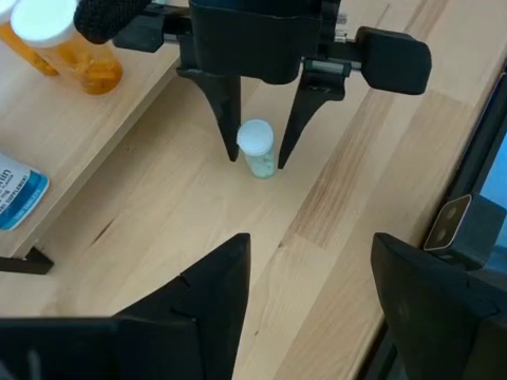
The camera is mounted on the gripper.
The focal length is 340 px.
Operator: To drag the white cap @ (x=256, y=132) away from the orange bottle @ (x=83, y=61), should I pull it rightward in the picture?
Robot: Yes
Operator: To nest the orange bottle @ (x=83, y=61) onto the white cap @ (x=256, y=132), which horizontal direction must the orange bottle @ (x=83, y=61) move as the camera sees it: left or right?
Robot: Right
